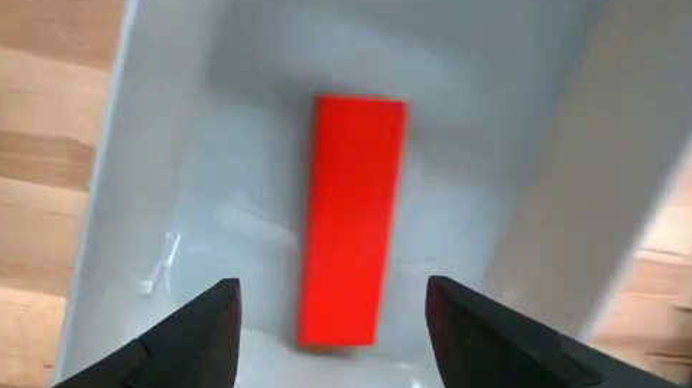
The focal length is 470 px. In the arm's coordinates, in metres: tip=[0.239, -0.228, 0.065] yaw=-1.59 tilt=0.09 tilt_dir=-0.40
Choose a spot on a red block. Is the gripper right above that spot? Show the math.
Red block: pixel (351, 215)
Going straight down, the gripper lands at: (320, 223)
Offset right in the picture ≈ 0.011 m
Offset up in the picture ≈ 0.003 m
Picture right, in the arm's axes = (cos(yaw), sin(yaw)) = (cos(-1.59), sin(-1.59)) = (-0.019, -1.000)
Picture up, in the arm's axes = (-sin(yaw), cos(yaw)) = (1.000, -0.019)
Move = offset right × picture right + offset up × picture up = 0.011 × (-0.019, -1.000) + 0.003 × (1.000, -0.019) = (0.003, -0.011) m
Goal = tip + move = (0.239, -0.228) + (0.003, -0.011) = (0.242, -0.239) m
Distance to move = √(0.003² + (-0.011)²) = 0.011 m
Lined up (within 0.02 m)? 0.011 < 0.02, so yes
